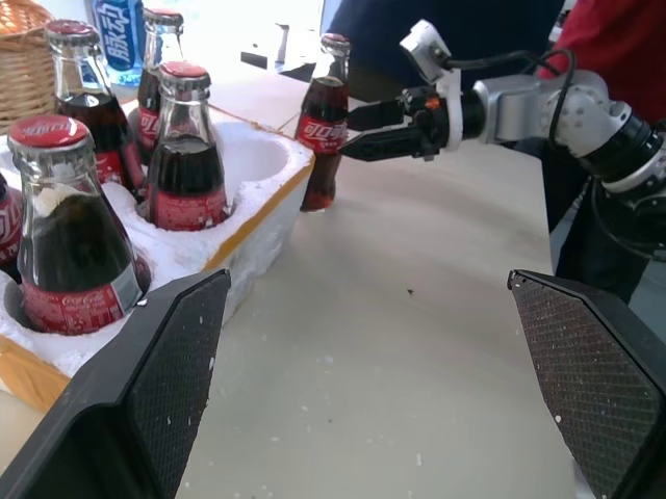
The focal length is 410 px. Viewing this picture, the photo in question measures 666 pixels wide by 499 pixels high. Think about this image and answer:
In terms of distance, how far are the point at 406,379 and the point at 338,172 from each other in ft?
0.988

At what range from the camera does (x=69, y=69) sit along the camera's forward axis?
9.81 inches

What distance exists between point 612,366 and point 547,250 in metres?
0.470

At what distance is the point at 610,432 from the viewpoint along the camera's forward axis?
6.6cm

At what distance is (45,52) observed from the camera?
17.95 inches

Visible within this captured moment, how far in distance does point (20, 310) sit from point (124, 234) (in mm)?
62

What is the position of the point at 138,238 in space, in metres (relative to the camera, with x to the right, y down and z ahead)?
(-0.117, -0.007, 0.248)

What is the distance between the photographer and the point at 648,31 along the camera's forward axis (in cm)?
75.8

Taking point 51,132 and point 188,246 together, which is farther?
point 188,246

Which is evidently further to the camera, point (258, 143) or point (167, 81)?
point (258, 143)

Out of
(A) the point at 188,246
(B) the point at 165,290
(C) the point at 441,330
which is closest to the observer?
(B) the point at 165,290

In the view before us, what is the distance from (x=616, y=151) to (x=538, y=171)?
0.309 meters

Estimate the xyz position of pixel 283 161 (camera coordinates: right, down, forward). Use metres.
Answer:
(-0.042, -0.076, 0.352)

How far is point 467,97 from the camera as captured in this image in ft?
1.318

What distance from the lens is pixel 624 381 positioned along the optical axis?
63 mm

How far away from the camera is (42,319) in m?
0.200

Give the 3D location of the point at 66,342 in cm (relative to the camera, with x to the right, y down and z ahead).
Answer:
(-12.5, 4.3, 19.1)

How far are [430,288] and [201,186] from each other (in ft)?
0.787

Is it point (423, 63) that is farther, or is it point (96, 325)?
point (423, 63)

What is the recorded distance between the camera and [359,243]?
17.05 inches

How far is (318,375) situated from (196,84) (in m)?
0.214

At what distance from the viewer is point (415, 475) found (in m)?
0.266

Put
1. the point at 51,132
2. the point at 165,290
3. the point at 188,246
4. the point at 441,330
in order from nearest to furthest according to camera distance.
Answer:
the point at 165,290 → the point at 51,132 → the point at 188,246 → the point at 441,330
